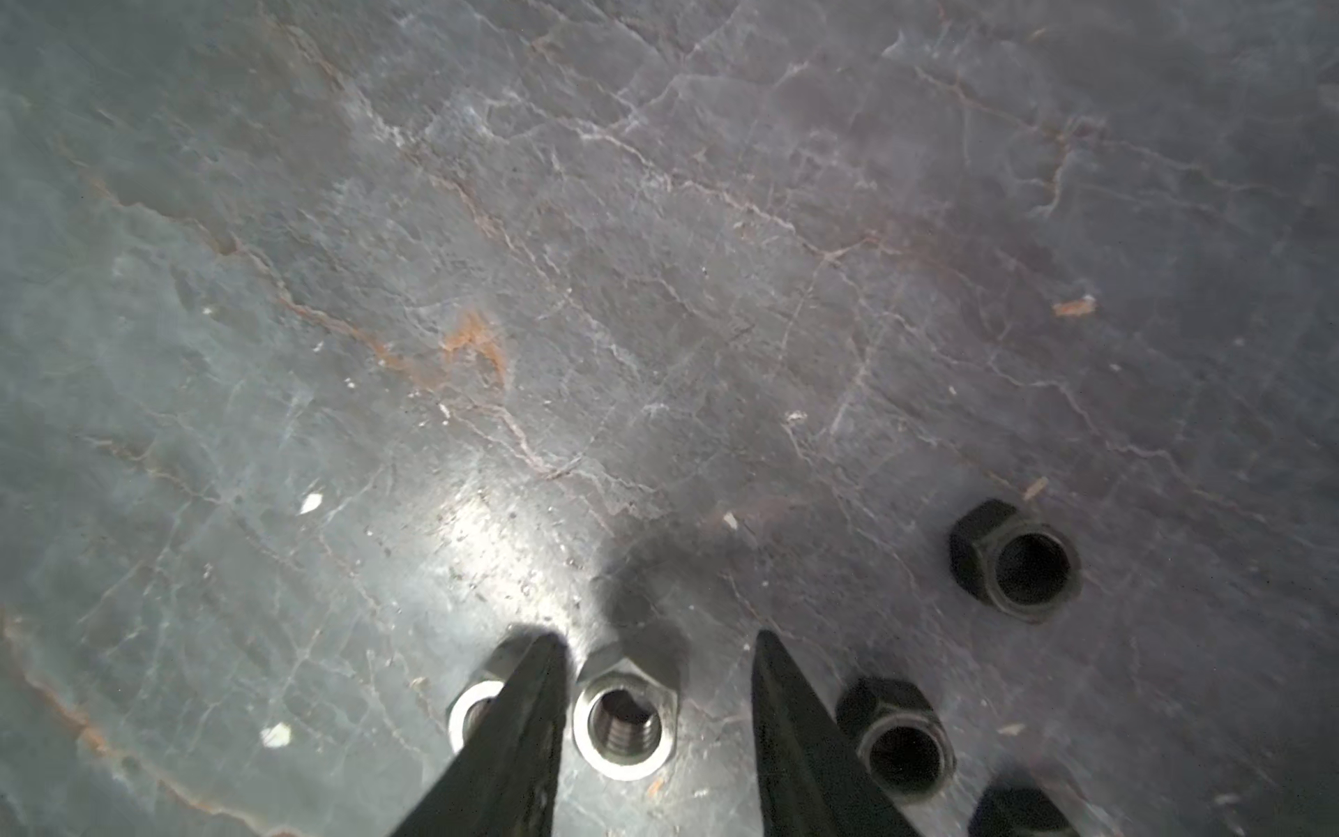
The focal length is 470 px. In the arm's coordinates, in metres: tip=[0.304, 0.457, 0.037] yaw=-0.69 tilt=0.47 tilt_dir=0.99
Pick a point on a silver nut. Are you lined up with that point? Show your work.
Silver nut: at (622, 725)
Where the gripper would land: (666, 626)
Gap right in the picture ≈ -0.011 m
Gap up in the picture ≈ -0.022 m
Picture right, in the arm's axes = (cos(yaw), sin(yaw)) = (cos(-0.69), sin(-0.69)) = (0.771, -0.637)
Picture up, in the arm's axes = (-sin(yaw), cos(yaw)) = (0.637, 0.771)
Move = gap right × picture right + gap up × picture up = -0.011 × (0.771, -0.637) + (-0.022) × (0.637, 0.771) = (-0.022, -0.010) m
Goal = tip + move = (0.304, 0.457) + (-0.022, -0.010) = (0.282, 0.447) m
Distance to move = √((-0.022)² + (-0.010)²) = 0.024 m
Lined up (within 0.02 m)? 0.024 ≥ 0.02, so no
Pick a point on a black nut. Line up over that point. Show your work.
Black nut: at (899, 735)
Where the gripper would land: (666, 626)
Gap right in the picture ≈ 0.054 m
Gap up in the picture ≈ -0.019 m
Picture right, in the arm's axes = (cos(yaw), sin(yaw)) = (cos(-0.69), sin(-0.69)) = (0.771, -0.637)
Picture up, in the arm's axes = (-sin(yaw), cos(yaw)) = (0.637, 0.771)
Move = gap right × picture right + gap up × picture up = 0.054 × (0.771, -0.637) + (-0.019) × (0.637, 0.771) = (0.030, -0.049) m
Goal = tip + move = (0.304, 0.457) + (0.030, -0.049) = (0.334, 0.408) m
Distance to move = √(0.030² + (-0.049)²) = 0.057 m
Lined up already (within 0.02 m)? 0.057 ≥ 0.02, so no
